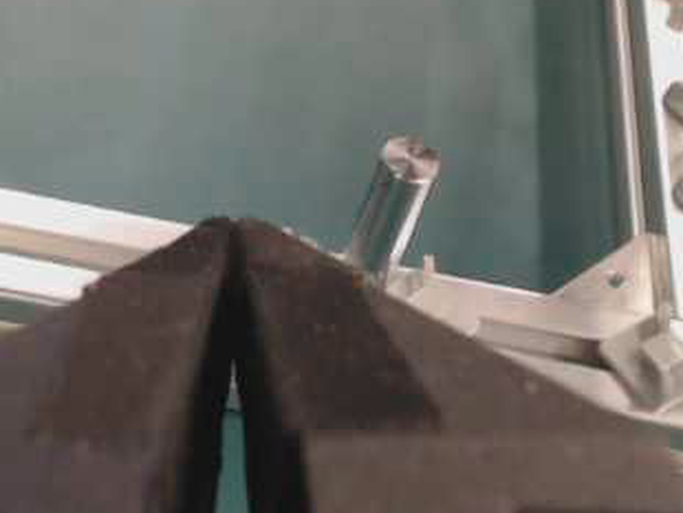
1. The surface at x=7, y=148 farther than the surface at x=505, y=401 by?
267 mm.
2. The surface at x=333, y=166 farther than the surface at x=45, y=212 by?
61 mm.
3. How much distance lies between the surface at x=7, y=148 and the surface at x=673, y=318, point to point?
170 mm.
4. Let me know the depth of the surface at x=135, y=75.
384 mm.
